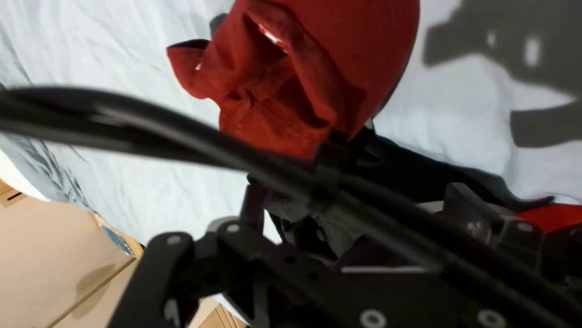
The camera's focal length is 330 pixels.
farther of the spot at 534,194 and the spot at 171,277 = the spot at 534,194
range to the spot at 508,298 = 7.6 centimetres
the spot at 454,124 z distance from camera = 23.5 centimetres
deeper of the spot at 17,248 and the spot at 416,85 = the spot at 17,248
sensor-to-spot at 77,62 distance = 58.2 centimetres
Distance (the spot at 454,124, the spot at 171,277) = 21.4 centimetres
